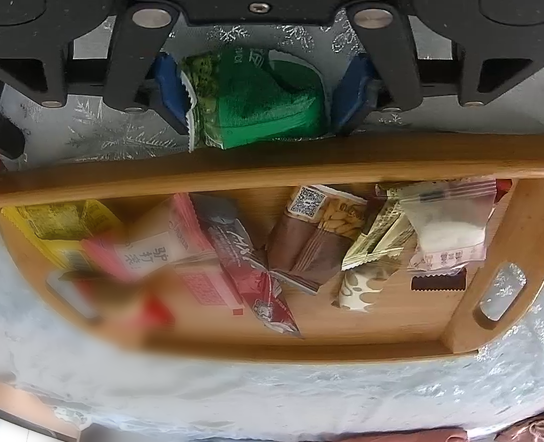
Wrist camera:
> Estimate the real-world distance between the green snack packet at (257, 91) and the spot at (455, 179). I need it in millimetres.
92 millimeters.
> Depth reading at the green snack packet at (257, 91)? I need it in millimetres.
123 millimeters.
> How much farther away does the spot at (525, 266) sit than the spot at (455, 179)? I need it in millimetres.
42 millimeters.
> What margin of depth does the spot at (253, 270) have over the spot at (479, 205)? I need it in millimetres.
74 millimeters.
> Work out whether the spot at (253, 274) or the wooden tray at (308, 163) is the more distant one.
The spot at (253, 274).
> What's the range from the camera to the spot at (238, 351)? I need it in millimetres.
356 millimeters.
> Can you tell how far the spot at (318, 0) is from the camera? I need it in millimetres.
56 millimeters.
